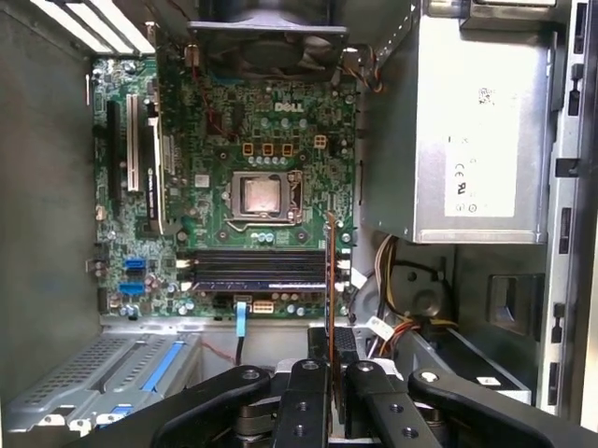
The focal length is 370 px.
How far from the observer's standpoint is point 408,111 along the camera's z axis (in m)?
0.226

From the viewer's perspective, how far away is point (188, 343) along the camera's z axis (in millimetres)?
349

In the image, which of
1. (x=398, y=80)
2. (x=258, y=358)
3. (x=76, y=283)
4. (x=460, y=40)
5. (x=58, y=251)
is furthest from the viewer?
(x=258, y=358)

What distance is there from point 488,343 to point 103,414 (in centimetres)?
27.9

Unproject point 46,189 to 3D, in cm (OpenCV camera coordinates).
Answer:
(-19.5, -3.0, 28.1)

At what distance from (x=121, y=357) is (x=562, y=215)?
1.126 feet

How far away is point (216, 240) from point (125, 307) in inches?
4.22

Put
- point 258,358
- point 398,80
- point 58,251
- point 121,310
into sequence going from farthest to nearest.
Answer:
point 258,358 > point 121,310 > point 58,251 > point 398,80

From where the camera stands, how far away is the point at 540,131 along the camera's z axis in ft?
0.707

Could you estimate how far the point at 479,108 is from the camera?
21.3 cm

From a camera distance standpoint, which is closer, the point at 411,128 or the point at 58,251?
the point at 411,128

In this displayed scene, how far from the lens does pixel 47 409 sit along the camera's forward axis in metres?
0.233

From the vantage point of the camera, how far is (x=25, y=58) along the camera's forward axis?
25.8 centimetres

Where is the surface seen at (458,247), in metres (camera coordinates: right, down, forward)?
(0.161, 0.020, 0.372)

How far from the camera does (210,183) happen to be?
13.79 inches

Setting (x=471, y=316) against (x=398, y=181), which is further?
(x=471, y=316)

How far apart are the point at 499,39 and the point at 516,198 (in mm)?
92

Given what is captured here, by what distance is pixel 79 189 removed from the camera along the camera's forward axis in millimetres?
325

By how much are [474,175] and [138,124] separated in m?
0.282

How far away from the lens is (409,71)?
224 millimetres

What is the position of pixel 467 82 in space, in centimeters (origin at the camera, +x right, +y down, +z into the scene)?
(9.7, -8.4, 21.1)

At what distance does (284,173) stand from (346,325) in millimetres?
164
